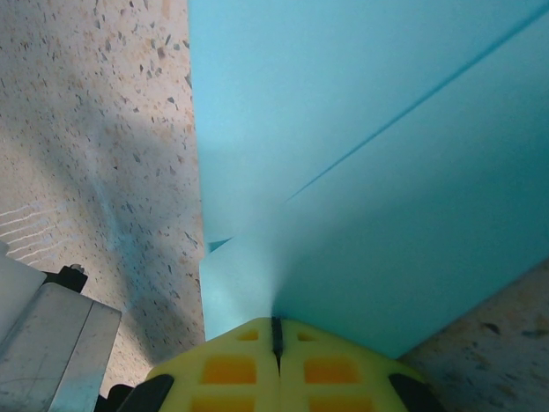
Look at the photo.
* **the point at (163, 208) range from camera:** 11.6 centimeters.
* **foreground pick, the point at (334, 345) vs the point at (67, 67):** The point at (334, 345).
* **measured depth of the point at (10, 300):** 8.7 centimeters.
* **the point at (212, 198) camera range:** 9.4 centimeters.
* **the point at (202, 282) distance from viewpoint:** 11.4 centimeters.
* **range to the point at (254, 127):** 7.5 centimeters.
